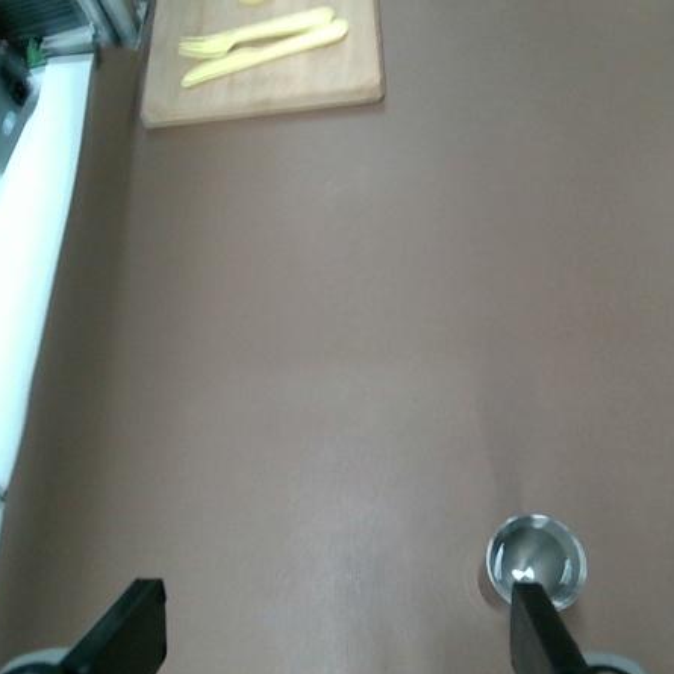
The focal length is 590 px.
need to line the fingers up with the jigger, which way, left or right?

Right.

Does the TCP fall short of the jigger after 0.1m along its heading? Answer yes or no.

Yes.

